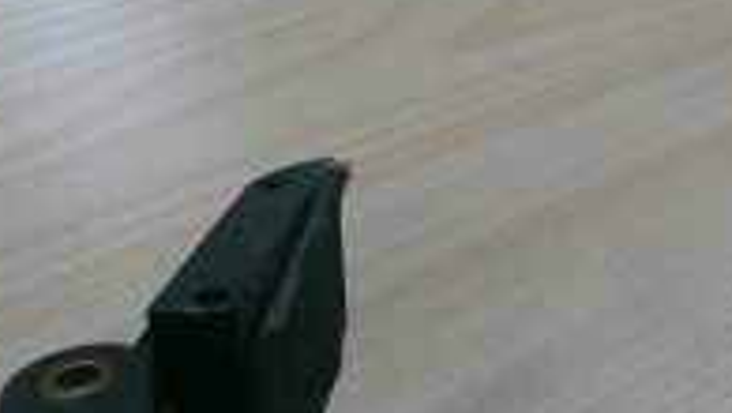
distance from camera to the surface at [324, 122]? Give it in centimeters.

about 17.6cm

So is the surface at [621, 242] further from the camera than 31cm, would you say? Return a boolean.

false

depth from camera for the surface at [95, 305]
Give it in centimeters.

about 15.0cm

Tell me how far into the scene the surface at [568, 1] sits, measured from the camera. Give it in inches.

about 7.9in

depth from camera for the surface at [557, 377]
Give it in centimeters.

about 13.2cm

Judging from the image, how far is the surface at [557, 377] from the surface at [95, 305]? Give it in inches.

about 3.1in

